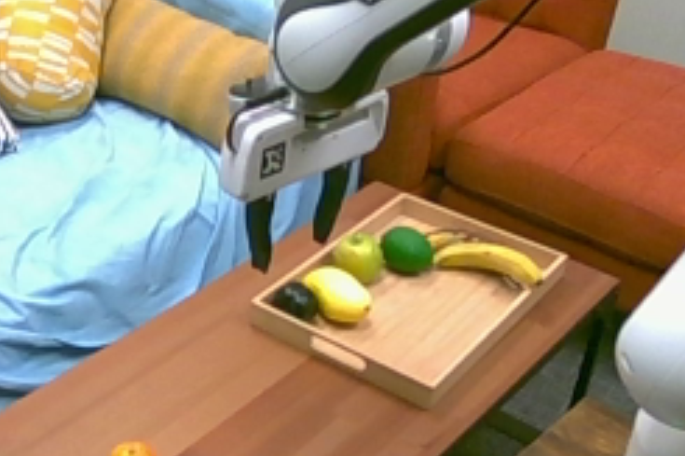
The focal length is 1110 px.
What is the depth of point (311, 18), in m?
0.853
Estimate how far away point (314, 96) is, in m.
0.882
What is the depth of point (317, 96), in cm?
88.0
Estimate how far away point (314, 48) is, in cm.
85.6
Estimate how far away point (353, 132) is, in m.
1.092
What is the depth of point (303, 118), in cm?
102.9
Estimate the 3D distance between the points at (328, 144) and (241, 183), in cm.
11.4
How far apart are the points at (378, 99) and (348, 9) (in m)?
0.262
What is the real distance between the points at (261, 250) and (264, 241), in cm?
1.4
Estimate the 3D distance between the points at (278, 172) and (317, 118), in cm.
6.1
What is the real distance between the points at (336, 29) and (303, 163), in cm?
23.0
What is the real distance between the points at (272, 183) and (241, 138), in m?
0.063
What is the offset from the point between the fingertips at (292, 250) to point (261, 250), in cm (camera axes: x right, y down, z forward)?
-3.5, 0.2, -4.3
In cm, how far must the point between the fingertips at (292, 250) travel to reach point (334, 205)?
6.3
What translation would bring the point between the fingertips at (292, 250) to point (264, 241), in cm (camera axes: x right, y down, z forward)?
-3.3, -0.5, -5.4
